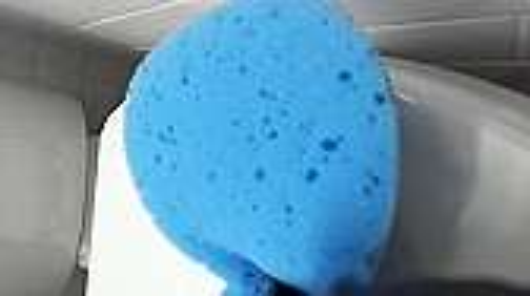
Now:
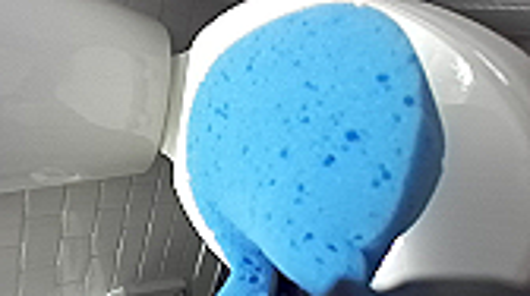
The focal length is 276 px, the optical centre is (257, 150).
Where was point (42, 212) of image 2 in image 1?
out of view
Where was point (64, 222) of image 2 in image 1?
out of view
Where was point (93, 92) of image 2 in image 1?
out of view
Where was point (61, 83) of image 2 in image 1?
out of view
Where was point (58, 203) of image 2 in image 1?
out of view
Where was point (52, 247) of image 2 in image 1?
out of view
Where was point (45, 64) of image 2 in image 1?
out of view
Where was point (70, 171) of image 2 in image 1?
out of view
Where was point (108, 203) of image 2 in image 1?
out of view
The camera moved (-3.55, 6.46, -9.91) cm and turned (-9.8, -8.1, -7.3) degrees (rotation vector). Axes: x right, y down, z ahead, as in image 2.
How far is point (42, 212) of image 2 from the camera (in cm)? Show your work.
In image 1: out of view, so can't triangulate
Estimated depth ≈ 68.8 cm
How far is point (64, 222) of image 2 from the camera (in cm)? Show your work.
In image 1: out of view, so can't triangulate
Estimated depth ≈ 72.9 cm
